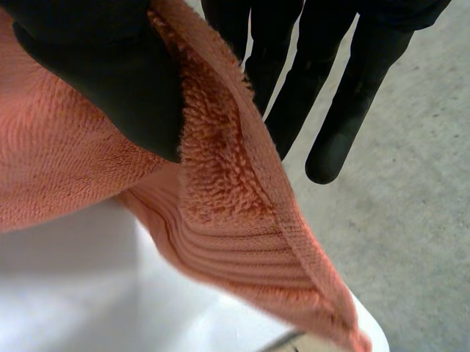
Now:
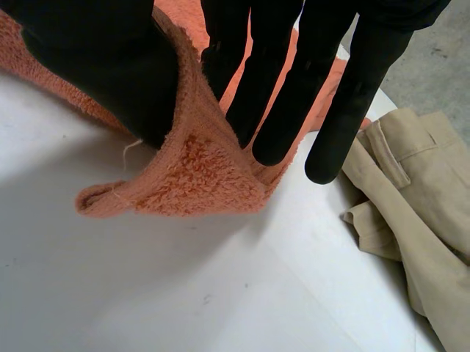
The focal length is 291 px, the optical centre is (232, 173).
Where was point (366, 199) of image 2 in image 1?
out of view
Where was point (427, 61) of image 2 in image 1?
[346, 231]
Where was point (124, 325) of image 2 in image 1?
out of view
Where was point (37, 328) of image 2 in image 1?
out of view
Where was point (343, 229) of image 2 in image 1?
out of view
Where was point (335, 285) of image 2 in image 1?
out of view
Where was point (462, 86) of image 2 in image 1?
[374, 255]
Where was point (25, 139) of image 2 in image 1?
out of view
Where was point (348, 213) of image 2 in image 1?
out of view
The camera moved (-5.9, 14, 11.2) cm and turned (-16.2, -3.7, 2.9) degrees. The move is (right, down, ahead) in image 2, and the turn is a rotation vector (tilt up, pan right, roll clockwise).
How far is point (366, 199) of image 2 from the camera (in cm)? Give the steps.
Same point in image 1: out of view, so can't triangulate
Estimated depth ≈ 24.4 cm
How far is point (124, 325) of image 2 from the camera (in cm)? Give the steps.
Same point in image 1: out of view, so can't triangulate
Estimated depth ≈ 10.9 cm
